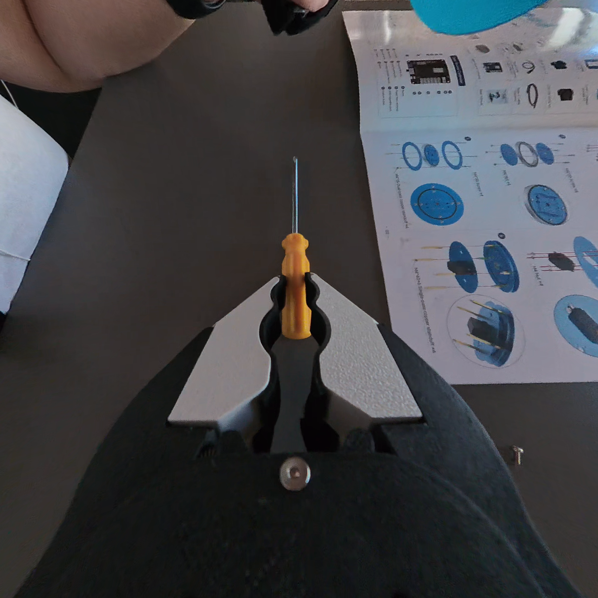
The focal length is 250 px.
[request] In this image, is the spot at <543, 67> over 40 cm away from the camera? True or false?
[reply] False
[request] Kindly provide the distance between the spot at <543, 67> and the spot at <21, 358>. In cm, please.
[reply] 46.1 cm
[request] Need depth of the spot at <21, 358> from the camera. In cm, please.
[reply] 15.0 cm
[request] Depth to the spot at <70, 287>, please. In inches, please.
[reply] 6.6 in
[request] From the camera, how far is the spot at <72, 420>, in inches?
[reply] 5.4 in
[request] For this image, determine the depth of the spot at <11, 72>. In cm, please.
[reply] 23.5 cm
